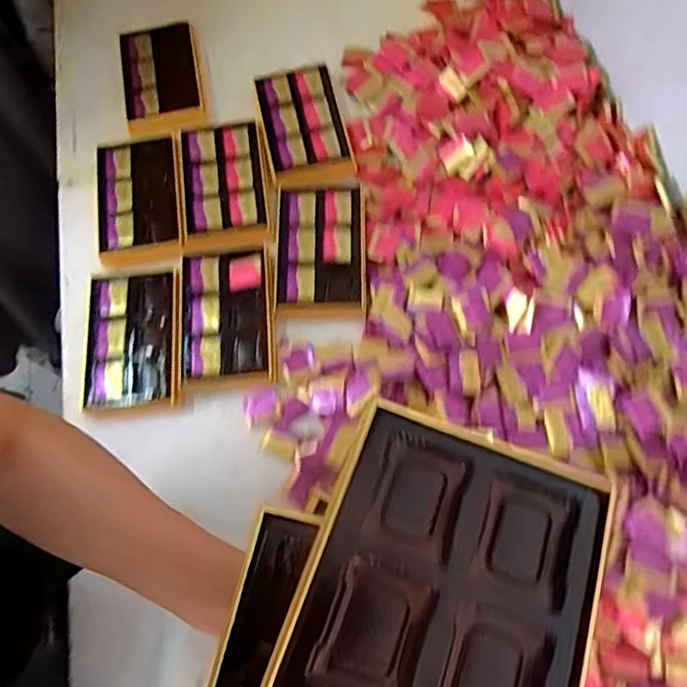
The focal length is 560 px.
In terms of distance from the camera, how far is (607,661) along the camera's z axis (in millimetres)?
496

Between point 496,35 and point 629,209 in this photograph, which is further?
point 496,35

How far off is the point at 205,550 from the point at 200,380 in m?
0.252

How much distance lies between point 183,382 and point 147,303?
108 mm

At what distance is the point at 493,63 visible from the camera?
733 mm

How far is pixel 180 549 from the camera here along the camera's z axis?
39.4 centimetres

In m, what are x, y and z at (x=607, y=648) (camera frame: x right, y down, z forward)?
(0.235, 0.271, 0.498)

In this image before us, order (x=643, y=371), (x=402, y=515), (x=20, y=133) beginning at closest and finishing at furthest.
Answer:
(x=402, y=515)
(x=643, y=371)
(x=20, y=133)

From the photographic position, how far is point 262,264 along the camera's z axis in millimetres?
652

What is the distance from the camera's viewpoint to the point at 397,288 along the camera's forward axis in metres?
0.648

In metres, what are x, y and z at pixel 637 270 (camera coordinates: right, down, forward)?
(0.305, -0.076, 0.581)

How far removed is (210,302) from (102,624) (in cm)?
34.9

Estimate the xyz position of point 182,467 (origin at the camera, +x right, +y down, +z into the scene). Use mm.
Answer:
(-177, 137, 616)

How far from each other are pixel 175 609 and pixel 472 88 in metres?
0.691

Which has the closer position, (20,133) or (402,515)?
(402,515)

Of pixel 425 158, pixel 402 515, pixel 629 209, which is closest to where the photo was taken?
pixel 402 515

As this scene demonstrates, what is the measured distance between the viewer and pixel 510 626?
0.202m

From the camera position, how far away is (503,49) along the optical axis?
0.741 metres

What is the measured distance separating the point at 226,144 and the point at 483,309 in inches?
15.52

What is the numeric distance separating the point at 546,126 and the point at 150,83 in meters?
0.535

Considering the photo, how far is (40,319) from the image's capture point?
1057 millimetres

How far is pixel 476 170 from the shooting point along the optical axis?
704 mm

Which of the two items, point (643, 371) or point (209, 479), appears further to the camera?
point (209, 479)
